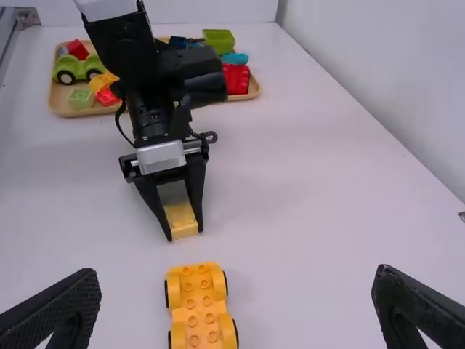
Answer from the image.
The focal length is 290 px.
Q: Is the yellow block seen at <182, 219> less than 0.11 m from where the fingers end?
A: no
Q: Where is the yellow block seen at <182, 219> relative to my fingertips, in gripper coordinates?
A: left 0.062 m, down 0.117 m, forward 0.209 m
